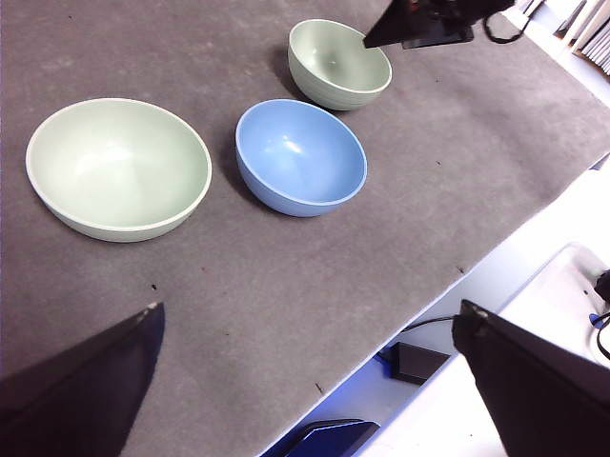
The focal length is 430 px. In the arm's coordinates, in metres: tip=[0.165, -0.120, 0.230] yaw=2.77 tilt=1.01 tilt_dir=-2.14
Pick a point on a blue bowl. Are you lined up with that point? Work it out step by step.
Blue bowl: at (301, 161)
Where the gripper would land if lowered straight down: (216, 447)
Gap right in the picture: about 0.056 m
Gap up in the picture: about 0.290 m
Picture right, in the arm's axes = (cos(yaw), sin(yaw)) = (cos(2.77), sin(2.77)) = (-0.932, 0.363)
Picture up, in the arm's axes = (-sin(yaw), cos(yaw)) = (-0.363, -0.932)
Move = gap right * picture right + gap up * picture up = 0.056 * (-0.932, 0.363) + 0.290 * (-0.363, -0.932) = (-0.157, -0.250) m
New position = tip + move = (0.165, -0.120) + (-0.157, -0.250) = (0.008, -0.370) m
Distance to move = sqrt((-0.157)^2 + (-0.250)^2) = 0.295 m
Lined up (within 0.02 m)? 0.295 >= 0.02, so no
